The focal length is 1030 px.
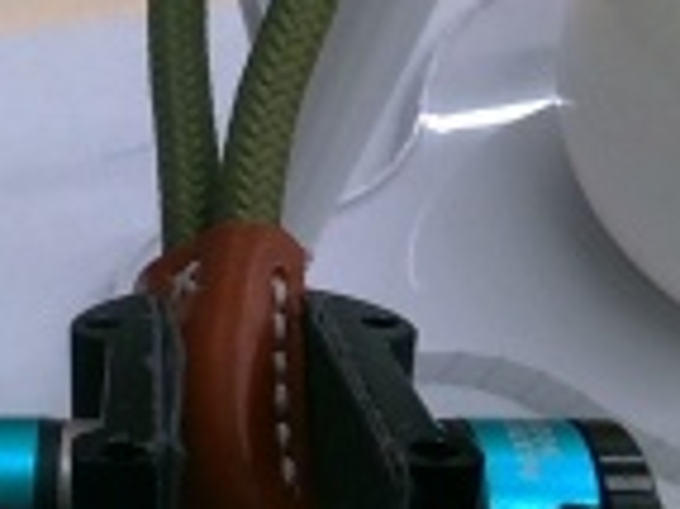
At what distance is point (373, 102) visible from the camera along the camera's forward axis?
17.0cm

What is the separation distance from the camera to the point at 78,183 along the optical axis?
26.4 cm

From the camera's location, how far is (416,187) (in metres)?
0.277

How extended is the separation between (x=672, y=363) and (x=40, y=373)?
0.502 ft

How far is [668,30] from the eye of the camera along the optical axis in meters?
0.221

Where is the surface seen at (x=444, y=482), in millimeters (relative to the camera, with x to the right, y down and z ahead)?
(7, 16, 75)

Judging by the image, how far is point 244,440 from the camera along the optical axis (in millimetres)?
86

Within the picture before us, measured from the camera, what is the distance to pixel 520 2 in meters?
0.326

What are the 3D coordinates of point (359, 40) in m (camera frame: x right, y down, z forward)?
(0.002, -0.031, 0.156)

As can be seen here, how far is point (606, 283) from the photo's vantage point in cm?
27.6

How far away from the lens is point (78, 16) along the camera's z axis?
318 millimetres

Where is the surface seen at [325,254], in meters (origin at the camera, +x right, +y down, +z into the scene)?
(-0.004, 0.000, 0.257)

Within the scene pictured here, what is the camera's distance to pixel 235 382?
87 mm

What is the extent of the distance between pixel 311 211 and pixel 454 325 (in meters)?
0.078
